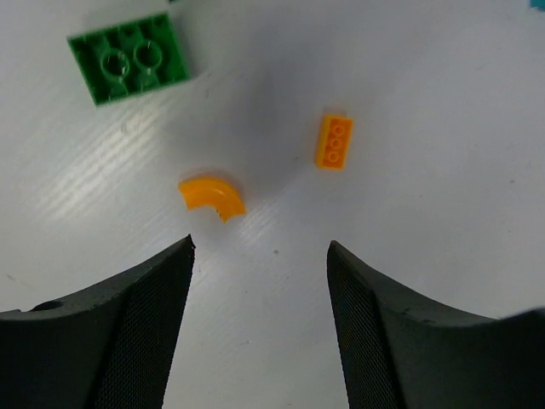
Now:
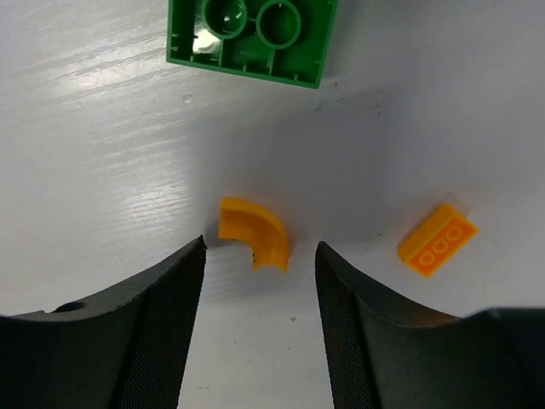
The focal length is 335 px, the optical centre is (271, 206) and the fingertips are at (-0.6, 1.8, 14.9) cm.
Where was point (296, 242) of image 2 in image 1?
[244, 189]
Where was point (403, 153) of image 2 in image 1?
[277, 97]
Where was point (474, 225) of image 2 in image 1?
[348, 118]
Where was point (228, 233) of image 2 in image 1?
[193, 204]
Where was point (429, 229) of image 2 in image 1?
[323, 136]
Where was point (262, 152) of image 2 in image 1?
[187, 139]
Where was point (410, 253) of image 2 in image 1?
[320, 159]
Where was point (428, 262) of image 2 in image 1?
[336, 158]
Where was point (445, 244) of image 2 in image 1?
[338, 140]
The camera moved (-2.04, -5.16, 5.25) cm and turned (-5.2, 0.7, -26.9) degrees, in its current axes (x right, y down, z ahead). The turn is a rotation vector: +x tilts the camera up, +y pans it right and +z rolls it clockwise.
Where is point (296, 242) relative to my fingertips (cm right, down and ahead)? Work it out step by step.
Same point in image 1: (244, 189)
Lens distortion: small
With the camera's turn undone = (244, 189) rotated by (5.2, -0.7, 26.9) degrees = (258, 148)
Shift in y = 148 - 242 = -94 px
Pixels from centre = 148 - 206 = -58 px
Depth = (focal length * move down - pixels from centre * move ahead) / shift = (335 * (-5.16) - (-58) * 5.25) / (-94) = (-1728.6 - (-304.5)) / (-94) = -1424.1 / (-94) = 15.1 cm
Right of the camera = (x - centre x) * depth / focal length = (296 - 271) * 15.1 / 335 = 1.1 cm
Down from the camera = (y - centre y) * depth / focal length = (242 - 206) * 15.1 / 335 = 1.6 cm
Offset = (right, down, depth) - fingertips = (1.1, 1.6, 15.1) - (-0.6, 1.8, 14.9) = (1.7, -0.2, 0.2) cm
Would closing now pinch that exact spot? yes
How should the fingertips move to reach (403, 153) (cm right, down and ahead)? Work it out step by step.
Same point in image 1: (277, 97)
Lens distortion: small
With the camera's turn undone = (277, 97) rotated by (5.2, -0.7, 26.9) degrees = (331, 78)
Shift in y = 78 - 153 = -75 px
Pixels from centre = 78 - 206 = -128 px
Depth = (focal length * move down - pixels from centre * move ahead) / shift = (335 * (-5.16) - (-128) * 5.25) / (-75) = (-1728.6 - (-672)) / (-75) = -1056.6 / (-75) = 14.1 cm
Right of the camera = (x - centre x) * depth / focal length = (403 - 271) * 14.1 / 335 = 5.6 cm
Down from the camera = (y - centre y) * depth / focal length = (153 - 206) * 14.1 / 335 = -2.2 cm
Offset = (right, down, depth) - fingertips = (5.6, -2.2, 14.1) - (-0.6, 1.8, 14.9) = (6.2, -4.0, -0.8) cm
Would closing now pinch that exact spot? no
